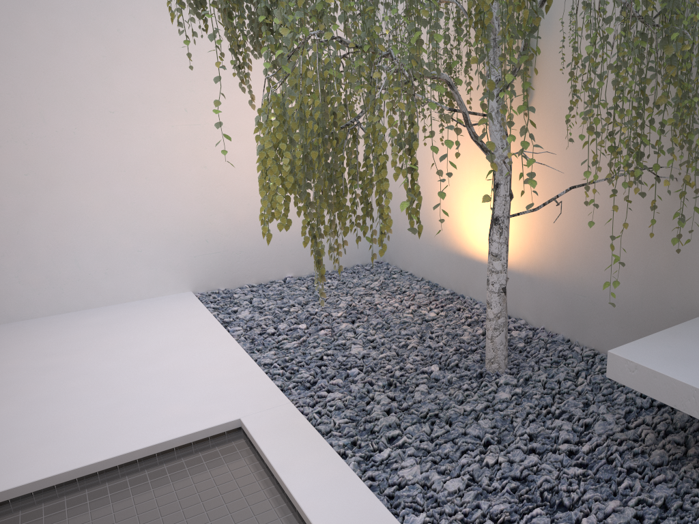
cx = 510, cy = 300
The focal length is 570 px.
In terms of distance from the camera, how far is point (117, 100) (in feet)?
11.6

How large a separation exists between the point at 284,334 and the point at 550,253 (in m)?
1.62

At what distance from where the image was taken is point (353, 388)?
105 inches

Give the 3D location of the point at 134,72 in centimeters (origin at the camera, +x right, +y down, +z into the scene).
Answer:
(-236, -141, 356)

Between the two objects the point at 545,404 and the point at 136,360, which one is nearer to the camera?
the point at 545,404

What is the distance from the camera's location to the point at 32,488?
1984 millimetres

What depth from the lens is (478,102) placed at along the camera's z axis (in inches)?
136

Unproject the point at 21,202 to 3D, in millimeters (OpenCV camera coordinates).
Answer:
(-2892, -580, 3377)

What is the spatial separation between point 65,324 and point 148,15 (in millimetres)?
1944

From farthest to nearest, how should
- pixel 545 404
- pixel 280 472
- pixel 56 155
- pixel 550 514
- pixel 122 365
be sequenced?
pixel 56 155, pixel 122 365, pixel 545 404, pixel 280 472, pixel 550 514

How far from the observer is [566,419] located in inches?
95.1

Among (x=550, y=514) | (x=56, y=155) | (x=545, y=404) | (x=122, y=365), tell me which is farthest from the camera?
(x=56, y=155)

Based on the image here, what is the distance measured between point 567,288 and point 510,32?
5.92ft

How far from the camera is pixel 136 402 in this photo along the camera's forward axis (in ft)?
8.23

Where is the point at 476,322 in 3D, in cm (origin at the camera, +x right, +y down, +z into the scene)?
(-21, 13, 355)

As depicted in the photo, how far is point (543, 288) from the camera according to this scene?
3324 millimetres

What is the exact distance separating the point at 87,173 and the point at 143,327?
1.06 meters

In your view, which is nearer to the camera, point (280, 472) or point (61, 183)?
point (280, 472)

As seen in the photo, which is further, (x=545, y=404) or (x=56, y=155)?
(x=56, y=155)

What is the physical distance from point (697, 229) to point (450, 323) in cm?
162

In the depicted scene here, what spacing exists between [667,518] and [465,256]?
244cm

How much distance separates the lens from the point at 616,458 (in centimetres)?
212

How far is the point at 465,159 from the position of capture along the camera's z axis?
369 cm
